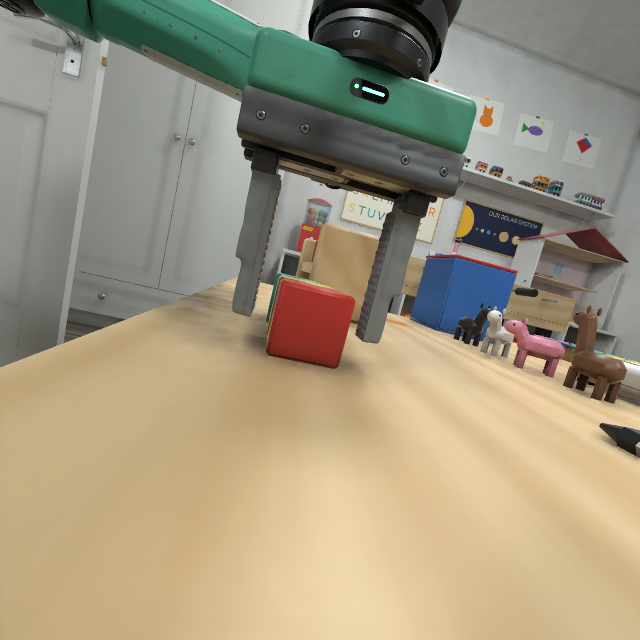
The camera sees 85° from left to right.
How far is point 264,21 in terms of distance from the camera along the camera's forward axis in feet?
5.67

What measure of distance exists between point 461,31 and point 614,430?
3.13 m

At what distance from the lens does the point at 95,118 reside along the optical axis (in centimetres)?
101.2

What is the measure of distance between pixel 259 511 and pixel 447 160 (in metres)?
0.17

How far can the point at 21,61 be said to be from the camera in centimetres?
94.0

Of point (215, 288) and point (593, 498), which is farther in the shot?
point (215, 288)

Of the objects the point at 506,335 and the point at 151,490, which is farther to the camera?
the point at 506,335

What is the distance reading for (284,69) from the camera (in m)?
0.16

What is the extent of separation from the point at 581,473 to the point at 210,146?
2.02 m

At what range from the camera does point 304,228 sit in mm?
2206

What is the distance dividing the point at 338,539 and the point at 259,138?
16.1cm

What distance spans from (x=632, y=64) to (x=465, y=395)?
345.8 centimetres

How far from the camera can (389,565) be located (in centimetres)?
6.3

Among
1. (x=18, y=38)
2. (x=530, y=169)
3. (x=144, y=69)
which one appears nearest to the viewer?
(x=18, y=38)

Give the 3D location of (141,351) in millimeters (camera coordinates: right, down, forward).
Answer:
(-72, 13, 141)

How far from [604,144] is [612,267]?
0.97 metres

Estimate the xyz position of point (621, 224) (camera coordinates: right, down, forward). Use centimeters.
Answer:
(229.8, -72.8, 265.2)

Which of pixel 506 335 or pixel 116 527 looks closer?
pixel 116 527

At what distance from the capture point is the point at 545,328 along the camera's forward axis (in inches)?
50.46

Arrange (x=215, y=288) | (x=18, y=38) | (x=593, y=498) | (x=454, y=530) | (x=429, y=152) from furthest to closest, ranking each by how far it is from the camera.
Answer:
1. (x=18, y=38)
2. (x=215, y=288)
3. (x=429, y=152)
4. (x=593, y=498)
5. (x=454, y=530)

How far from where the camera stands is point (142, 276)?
1.84 meters

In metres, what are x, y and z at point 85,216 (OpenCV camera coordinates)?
(-1.192, -0.526, 1.768)

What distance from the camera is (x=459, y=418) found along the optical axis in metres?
0.16
